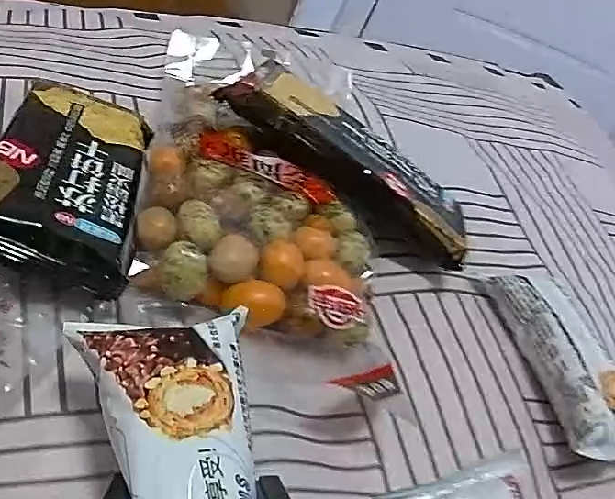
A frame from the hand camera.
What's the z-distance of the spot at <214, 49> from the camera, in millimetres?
314
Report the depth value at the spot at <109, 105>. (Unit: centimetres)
28.1
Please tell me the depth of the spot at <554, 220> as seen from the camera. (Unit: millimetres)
378
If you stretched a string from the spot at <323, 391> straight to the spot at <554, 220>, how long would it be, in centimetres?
21.4
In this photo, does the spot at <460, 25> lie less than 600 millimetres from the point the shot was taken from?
No.
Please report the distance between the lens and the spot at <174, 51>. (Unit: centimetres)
31.8
